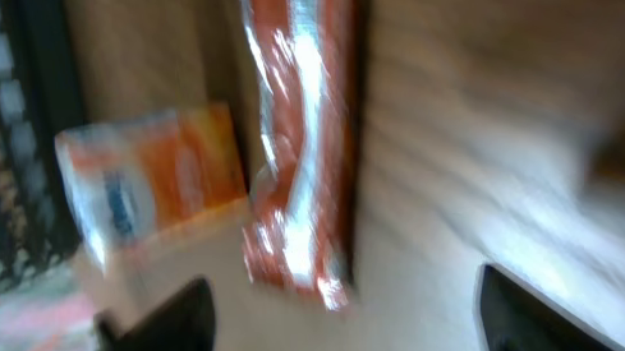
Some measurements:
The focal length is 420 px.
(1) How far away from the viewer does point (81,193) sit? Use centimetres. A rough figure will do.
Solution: 17 cm.
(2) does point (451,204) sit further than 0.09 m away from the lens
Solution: yes
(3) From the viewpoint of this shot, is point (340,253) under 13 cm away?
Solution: no
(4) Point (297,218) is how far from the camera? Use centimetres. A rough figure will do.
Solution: 16 cm.
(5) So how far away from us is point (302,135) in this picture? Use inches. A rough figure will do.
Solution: It's roughly 6 in from the lens.
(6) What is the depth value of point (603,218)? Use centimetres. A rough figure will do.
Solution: The camera is 10 cm from point (603,218).
